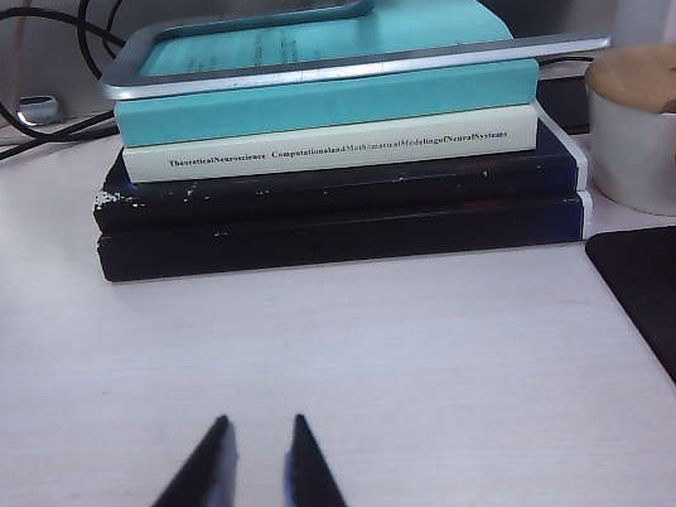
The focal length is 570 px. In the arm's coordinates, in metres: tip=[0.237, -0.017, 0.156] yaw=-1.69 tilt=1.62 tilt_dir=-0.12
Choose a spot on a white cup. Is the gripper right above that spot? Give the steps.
White cup: pixel (648, 134)
Going straight down, the gripper lands: below the picture
Error right in the picture: about 0.189 m
Error up in the picture: about 0.254 m
Picture right, in the arm's axes = (cos(yaw), sin(yaw)) = (cos(-1.69), sin(-1.69)) = (-0.119, -0.993)
Picture up, in the arm's axes = (-sin(yaw), cos(yaw)) = (0.993, -0.119)
Move = error right * picture right + error up * picture up = 0.189 * (-0.119, -0.993) + 0.254 * (0.993, -0.119) = (0.230, -0.218) m
Target = tip + move = (0.237, -0.017) + (0.230, -0.218) = (0.467, -0.235) m
Distance to move = sqrt(0.230^2 + (-0.218)^2) = 0.317 m
Lined up (within 0.02 m)? 0.317 >= 0.02, so no
